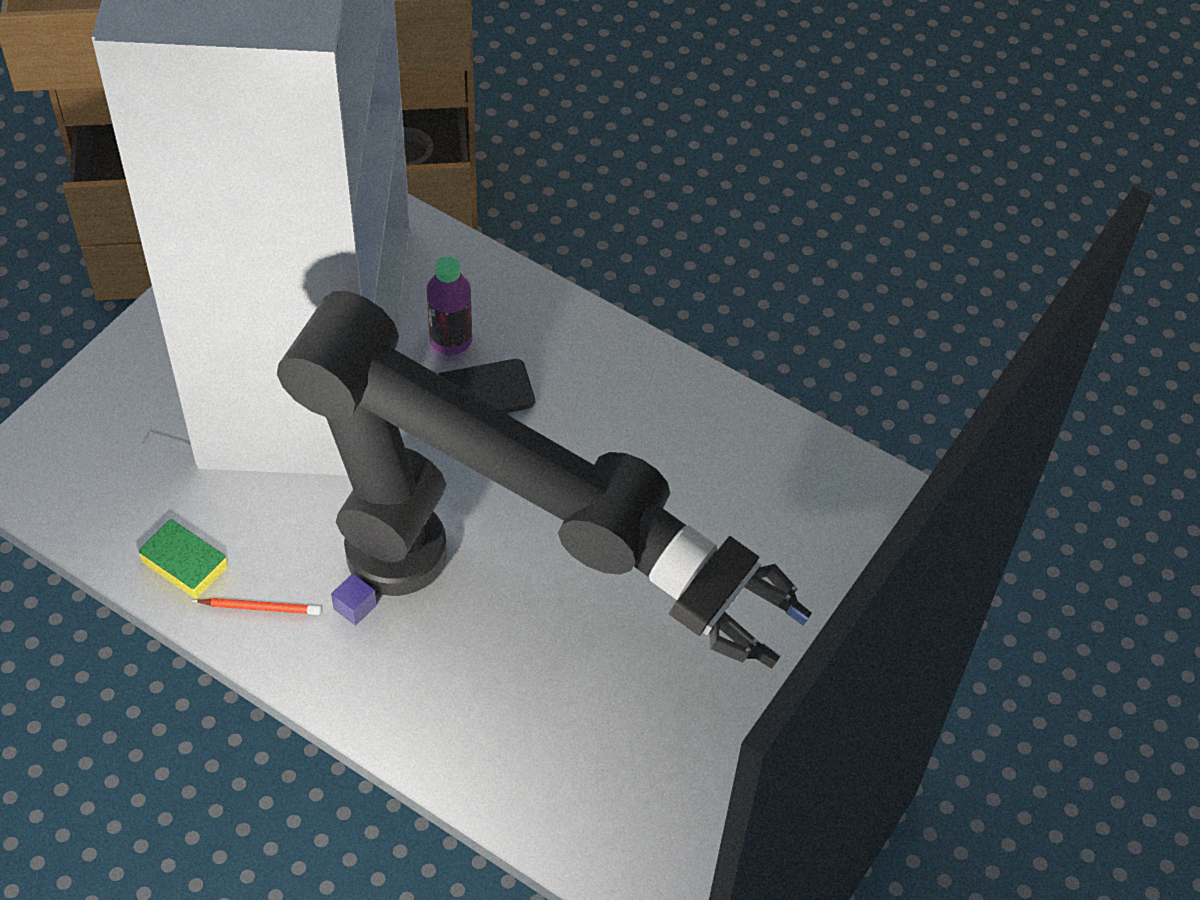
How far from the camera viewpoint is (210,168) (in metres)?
1.85

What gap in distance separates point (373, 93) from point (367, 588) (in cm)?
60.9

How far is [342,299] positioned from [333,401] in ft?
0.34

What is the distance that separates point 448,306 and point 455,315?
0.067ft

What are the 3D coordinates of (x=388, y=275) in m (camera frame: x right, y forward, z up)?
(-0.273, 2.444, 0.225)

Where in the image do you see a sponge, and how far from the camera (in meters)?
[183,558], 2.168 meters

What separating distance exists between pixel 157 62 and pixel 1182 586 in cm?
203.6

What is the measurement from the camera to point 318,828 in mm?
2830

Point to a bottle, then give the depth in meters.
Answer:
(449, 308), 2.312 meters

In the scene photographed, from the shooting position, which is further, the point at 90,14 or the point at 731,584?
the point at 90,14

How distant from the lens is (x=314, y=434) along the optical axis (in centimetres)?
220.7

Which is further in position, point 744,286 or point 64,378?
point 744,286

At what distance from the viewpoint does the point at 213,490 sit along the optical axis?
7.398ft

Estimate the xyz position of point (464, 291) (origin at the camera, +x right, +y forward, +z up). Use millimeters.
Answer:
(-165, 2310, 193)

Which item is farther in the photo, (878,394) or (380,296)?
(878,394)

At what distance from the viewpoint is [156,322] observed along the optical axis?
7.874 ft

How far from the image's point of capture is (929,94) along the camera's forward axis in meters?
3.78

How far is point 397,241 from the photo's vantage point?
97.57 inches

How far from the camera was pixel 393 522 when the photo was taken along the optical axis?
6.780ft
